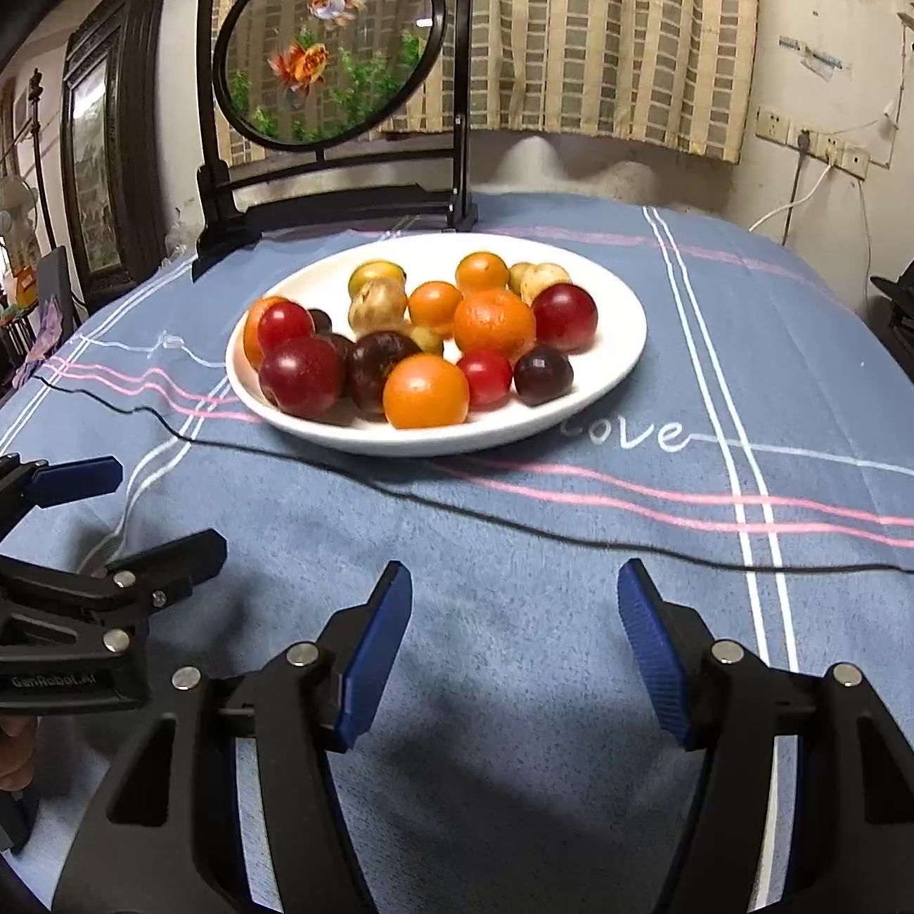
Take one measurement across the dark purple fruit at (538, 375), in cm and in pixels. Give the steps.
Physical span ≈ 2.9 cm
Edge pixels: (515, 387), (569, 361)
Apparent span = √((569 − 515)² + (387 − 361)²) = 60 px
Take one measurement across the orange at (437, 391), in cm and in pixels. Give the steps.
Physical span ≈ 3.6 cm
Edge pixels: (383, 391), (468, 391)
Apparent span = 468 − 383 = 85 px
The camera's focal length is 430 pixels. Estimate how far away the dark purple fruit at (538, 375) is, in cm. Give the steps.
Depth = focal length × physical span / apparent span = 430 × 2.9 / 60 = 20.8 cm
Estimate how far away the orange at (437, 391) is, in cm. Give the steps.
Depth = focal length × physical span / apparent span = 430 × 3.6 / 85 = 18.2 cm
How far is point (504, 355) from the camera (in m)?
0.221
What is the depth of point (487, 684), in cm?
12.8
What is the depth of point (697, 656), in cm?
7.5
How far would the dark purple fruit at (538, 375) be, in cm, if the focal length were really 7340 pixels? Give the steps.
Depth = focal length × physical span / apparent span = 7340 × 2.9 / 60 = 354.8 cm
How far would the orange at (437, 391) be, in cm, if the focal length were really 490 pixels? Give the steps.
Depth = focal length × physical span / apparent span = 490 × 3.6 / 85 = 20.8 cm
